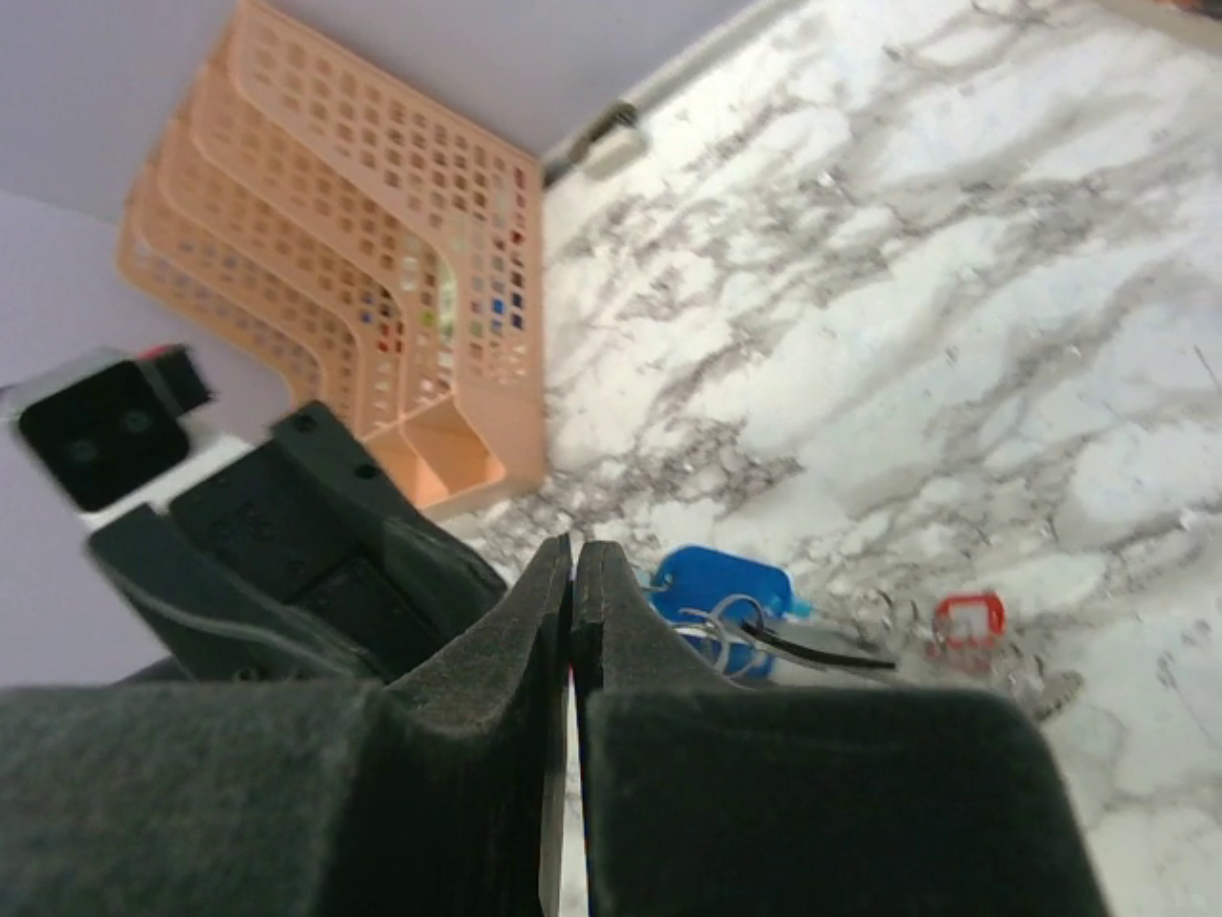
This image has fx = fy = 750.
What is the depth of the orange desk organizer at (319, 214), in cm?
63.7
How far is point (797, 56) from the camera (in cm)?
51.1
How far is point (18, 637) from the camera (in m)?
0.63
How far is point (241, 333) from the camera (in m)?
0.78
